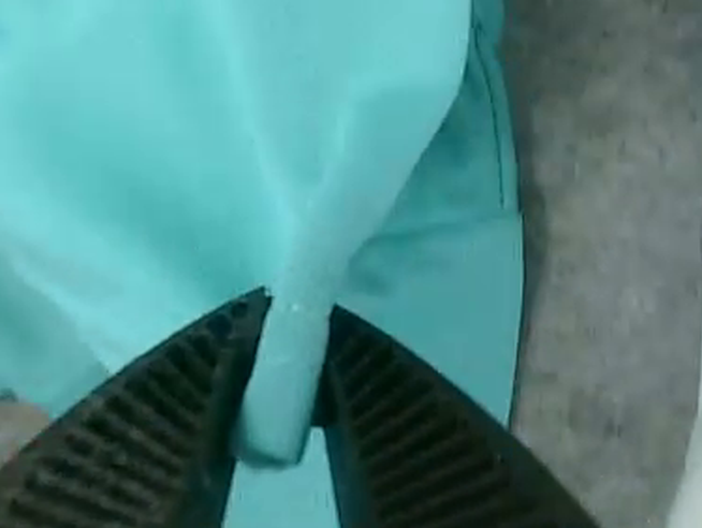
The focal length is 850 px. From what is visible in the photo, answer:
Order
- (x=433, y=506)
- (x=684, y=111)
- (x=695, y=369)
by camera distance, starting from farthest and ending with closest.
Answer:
(x=695, y=369)
(x=684, y=111)
(x=433, y=506)

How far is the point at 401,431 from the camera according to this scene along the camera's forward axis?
0.10 meters

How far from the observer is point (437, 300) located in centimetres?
20.6

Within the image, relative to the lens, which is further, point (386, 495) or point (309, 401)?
point (309, 401)

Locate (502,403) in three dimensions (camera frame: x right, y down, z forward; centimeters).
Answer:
(3.8, 3.5, 21.8)

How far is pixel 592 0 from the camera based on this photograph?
18.5 cm

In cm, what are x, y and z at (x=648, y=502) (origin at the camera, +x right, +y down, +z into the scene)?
(8.0, 6.3, 23.7)

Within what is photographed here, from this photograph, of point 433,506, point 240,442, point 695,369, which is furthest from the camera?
point 695,369

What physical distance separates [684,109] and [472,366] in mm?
78

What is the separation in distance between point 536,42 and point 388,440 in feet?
0.40

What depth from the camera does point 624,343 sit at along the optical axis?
0.714ft

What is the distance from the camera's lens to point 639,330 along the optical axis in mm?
216

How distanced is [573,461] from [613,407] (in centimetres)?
1.9

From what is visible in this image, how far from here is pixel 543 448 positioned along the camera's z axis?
0.761ft

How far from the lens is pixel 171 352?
111 millimetres

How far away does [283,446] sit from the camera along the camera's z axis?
114mm

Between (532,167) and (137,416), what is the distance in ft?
0.42

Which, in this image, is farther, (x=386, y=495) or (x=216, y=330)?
(x=216, y=330)

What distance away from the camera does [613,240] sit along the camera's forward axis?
0.21 meters

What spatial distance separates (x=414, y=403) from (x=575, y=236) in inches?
4.52

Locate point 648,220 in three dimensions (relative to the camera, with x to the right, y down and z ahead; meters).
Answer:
(0.071, -0.011, 0.204)

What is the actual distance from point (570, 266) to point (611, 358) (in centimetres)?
2.8

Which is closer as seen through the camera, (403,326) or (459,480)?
(459,480)
